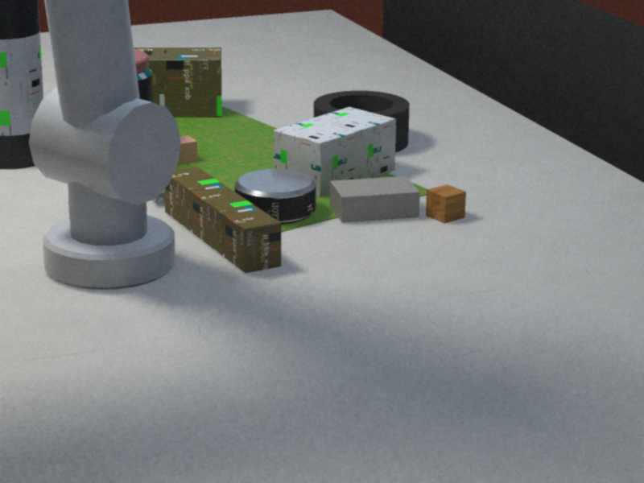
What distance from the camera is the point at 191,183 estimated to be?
1629 millimetres

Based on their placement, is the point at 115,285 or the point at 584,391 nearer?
the point at 584,391

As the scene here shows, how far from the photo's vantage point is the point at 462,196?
1667 mm

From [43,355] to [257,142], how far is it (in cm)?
62.0

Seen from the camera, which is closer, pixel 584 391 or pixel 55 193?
pixel 584 391

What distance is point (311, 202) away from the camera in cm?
166.3

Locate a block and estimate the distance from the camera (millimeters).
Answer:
(374, 199), 1656 millimeters

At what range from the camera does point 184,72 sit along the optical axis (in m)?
1.986

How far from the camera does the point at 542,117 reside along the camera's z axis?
2187mm

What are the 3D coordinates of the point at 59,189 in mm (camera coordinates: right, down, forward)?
(-286, -57, 1751)

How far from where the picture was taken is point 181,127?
1.968 m

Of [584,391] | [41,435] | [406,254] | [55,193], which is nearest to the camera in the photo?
[41,435]

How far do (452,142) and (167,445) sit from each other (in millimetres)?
816

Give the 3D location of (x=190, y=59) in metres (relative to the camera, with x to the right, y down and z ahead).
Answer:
(-0.163, -0.224, 1.982)

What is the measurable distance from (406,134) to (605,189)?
25.7cm

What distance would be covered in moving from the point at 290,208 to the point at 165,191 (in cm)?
13.5

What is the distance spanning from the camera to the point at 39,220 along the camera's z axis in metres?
1.660

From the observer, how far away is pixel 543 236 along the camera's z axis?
5.348 ft
